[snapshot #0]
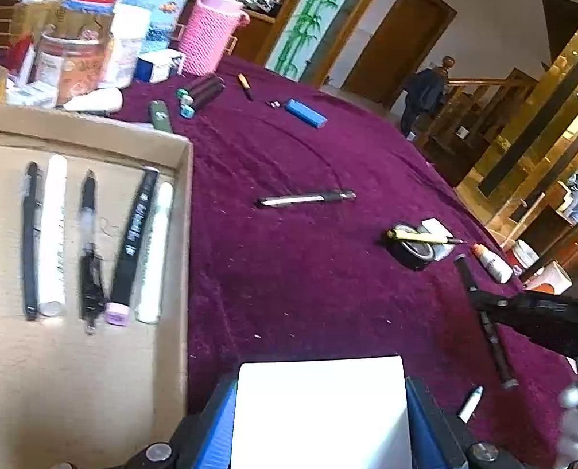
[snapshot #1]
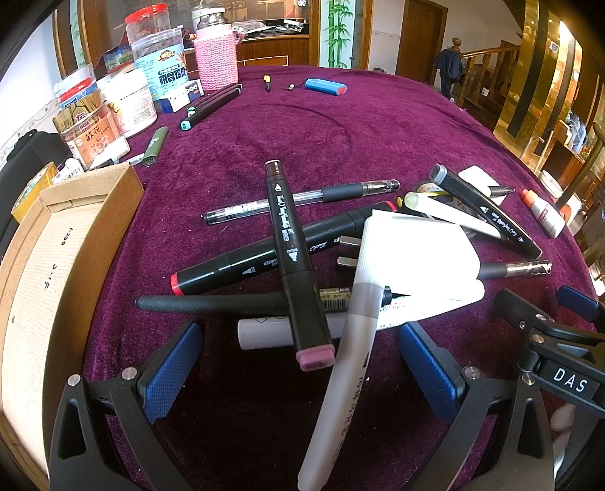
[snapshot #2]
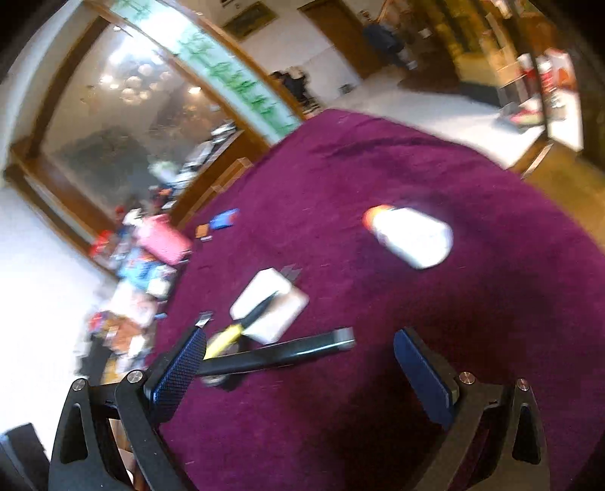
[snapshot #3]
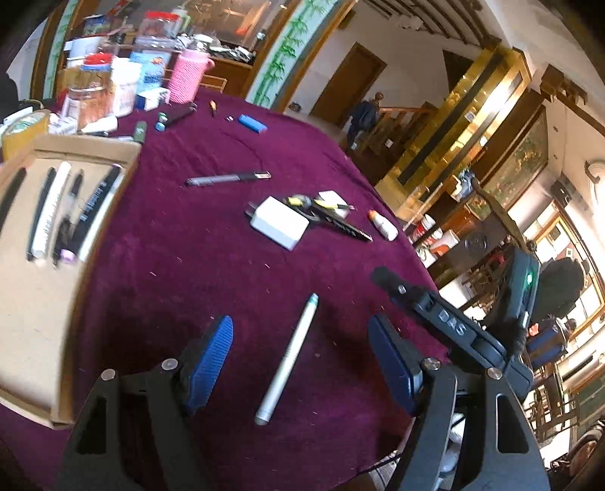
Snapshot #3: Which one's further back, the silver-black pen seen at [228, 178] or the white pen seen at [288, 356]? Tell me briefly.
Looks like the silver-black pen.

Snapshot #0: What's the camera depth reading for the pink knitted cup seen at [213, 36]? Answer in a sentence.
The depth is 49.9 cm.

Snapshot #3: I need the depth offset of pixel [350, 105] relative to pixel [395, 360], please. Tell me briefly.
Around 419.3 cm, I think.

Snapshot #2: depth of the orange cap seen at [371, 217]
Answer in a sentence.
I'd say 16.9 cm.

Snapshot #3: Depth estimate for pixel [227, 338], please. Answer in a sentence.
That's 11.2 cm.

